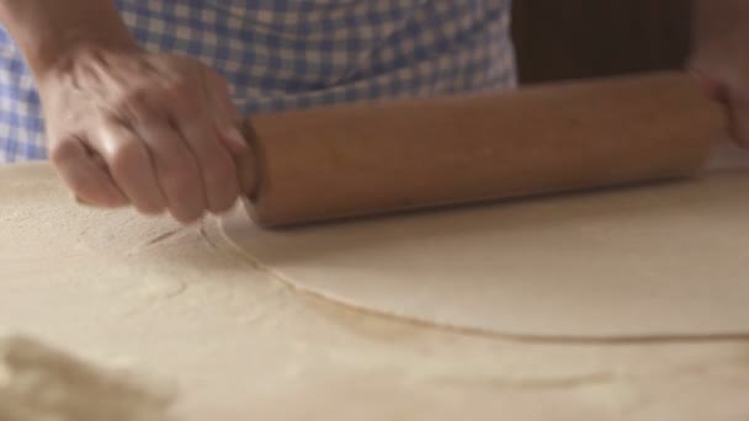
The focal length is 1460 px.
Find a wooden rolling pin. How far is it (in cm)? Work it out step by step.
Position in the image: (474, 147)
Edge pixels: (245, 172), (722, 117)
Apparent span = sqrt((722 - 245)**2 + (172 - 117)**2) = 480 px
Physical span ~ 25.0 cm
Depth = focal length * physical span / apparent span = 1460 * 25.0 / 480 = 76.0 cm
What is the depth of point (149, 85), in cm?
71.6
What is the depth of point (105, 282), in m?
0.675
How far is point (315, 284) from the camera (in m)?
0.667
